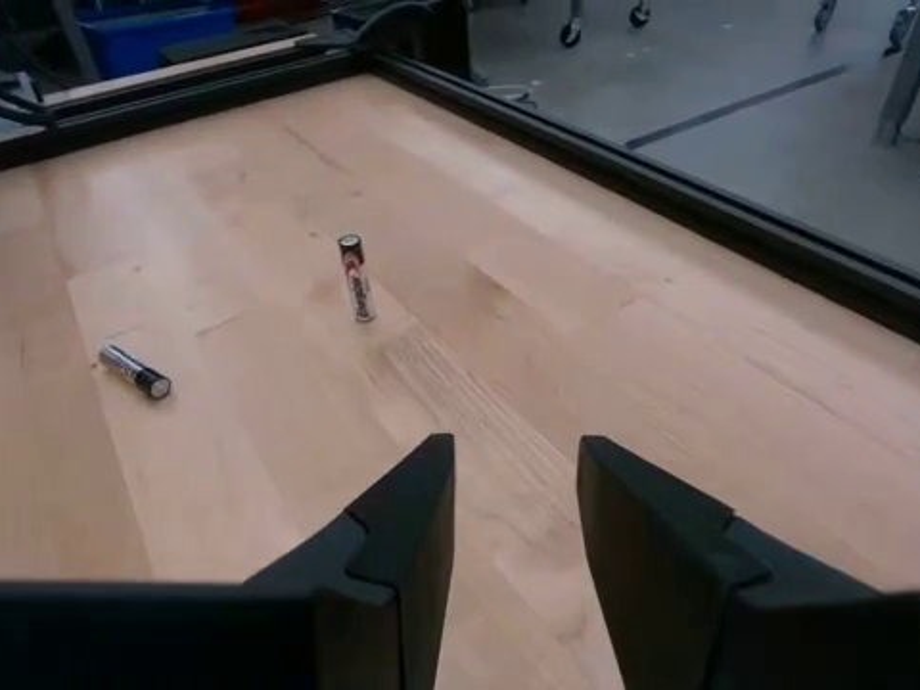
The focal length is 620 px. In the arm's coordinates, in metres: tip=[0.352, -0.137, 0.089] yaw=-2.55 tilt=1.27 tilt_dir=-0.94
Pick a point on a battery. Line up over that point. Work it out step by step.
Battery: pixel (119, 361)
Spot straight below the gripper: (539, 688)
Offset right in the picture ~ -0.174 m
Offset up in the picture ~ 0.137 m
Picture right, in the arm's axes = (cos(yaw), sin(yaw)) = (cos(-2.55), sin(-2.55)) = (-0.830, -0.558)
Picture up, in the arm's axes = (-sin(yaw), cos(yaw)) = (0.558, -0.830)
Move = offset right * picture right + offset up * picture up = -0.174 * (-0.830, -0.558) + 0.137 * (0.558, -0.830) = (0.221, -0.017) m
Goal = tip + move = (0.352, -0.137) + (0.221, -0.017) = (0.573, -0.154) m
Length of the move = sqrt(0.221**2 + (-0.017)**2) = 0.222 m
Lined up before the move (within 0.02 m)? 0.222 >= 0.02, so no
